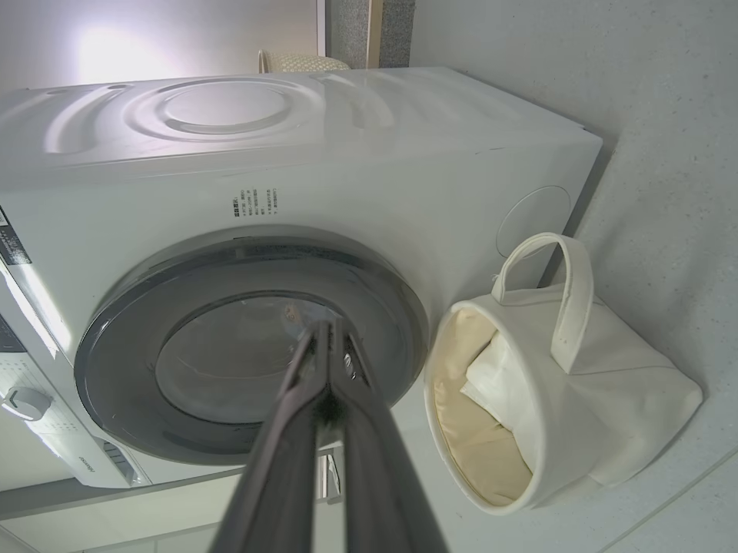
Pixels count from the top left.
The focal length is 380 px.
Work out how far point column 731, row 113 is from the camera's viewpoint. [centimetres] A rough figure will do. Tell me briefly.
Point column 731, row 113 sits 38 centimetres from the camera.
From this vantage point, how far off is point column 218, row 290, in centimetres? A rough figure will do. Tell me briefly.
From the lens, point column 218, row 290 is about 42 centimetres away.
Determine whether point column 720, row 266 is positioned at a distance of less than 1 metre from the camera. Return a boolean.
true
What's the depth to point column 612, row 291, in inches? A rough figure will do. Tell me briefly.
From the lens, point column 612, row 291 is about 21 inches away.
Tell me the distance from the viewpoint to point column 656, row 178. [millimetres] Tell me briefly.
In camera coordinates, point column 656, row 178 has a depth of 461 millimetres.
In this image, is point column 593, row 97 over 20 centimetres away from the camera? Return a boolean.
true
